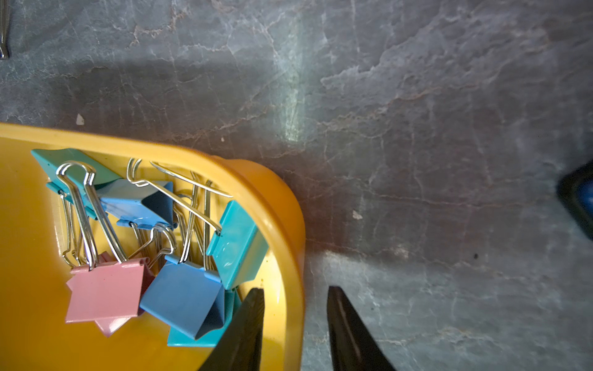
- Verify: TCP axis passes within 1.8 centimeters of the blue clip at pixel (237, 249).
- No
- Along the approach direction, how far is the blue clip at pixel (237, 249) past the fingertips? Answer in a sentence.
- Moving straight along its axis, the tool tip reaches the level of the blue clip at pixel (237, 249) after 2.3 centimeters.
